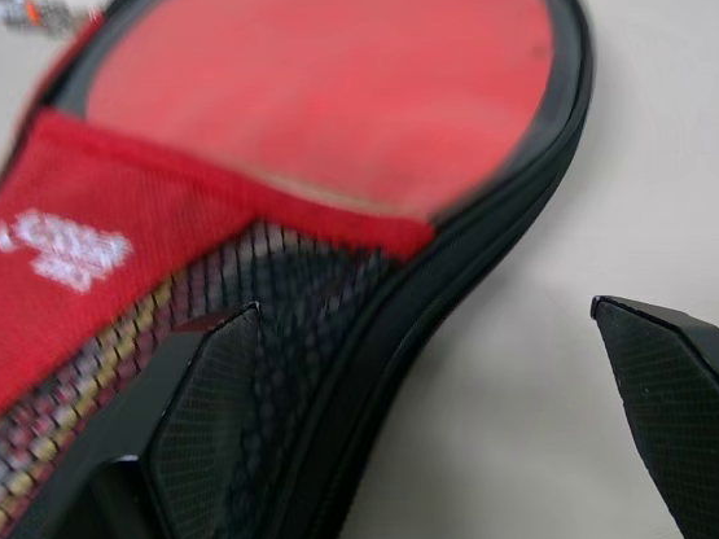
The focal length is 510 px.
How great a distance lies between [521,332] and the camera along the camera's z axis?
0.422 feet

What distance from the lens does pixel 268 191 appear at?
0.136 m

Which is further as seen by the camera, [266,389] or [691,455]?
[266,389]

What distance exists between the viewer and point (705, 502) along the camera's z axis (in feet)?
0.223

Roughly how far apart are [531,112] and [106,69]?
0.150 meters

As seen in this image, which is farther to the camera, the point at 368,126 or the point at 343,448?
the point at 368,126

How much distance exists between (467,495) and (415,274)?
1.96 inches

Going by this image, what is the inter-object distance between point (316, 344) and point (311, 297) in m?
0.011

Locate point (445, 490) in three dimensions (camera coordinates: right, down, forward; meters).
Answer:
(0.019, 0.049, 0.111)

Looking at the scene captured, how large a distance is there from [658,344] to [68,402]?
0.386 feet

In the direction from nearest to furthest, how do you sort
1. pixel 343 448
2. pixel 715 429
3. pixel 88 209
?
pixel 715 429
pixel 343 448
pixel 88 209

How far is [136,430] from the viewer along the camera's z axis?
0.199ft

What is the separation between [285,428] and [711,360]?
0.240 feet

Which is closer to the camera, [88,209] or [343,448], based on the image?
[343,448]

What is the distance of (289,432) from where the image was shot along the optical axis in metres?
0.100

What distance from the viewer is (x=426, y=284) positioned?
0.117 m

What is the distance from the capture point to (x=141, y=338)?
0.111 m

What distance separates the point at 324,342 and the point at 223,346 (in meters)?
0.029

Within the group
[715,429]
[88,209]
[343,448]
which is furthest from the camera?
[88,209]

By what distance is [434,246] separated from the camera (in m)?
0.119

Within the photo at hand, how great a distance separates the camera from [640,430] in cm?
8.5

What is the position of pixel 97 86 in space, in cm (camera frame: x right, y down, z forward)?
(-9.3, -6.5, 18.3)

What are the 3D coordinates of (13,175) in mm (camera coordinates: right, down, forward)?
(-101, -27, 150)
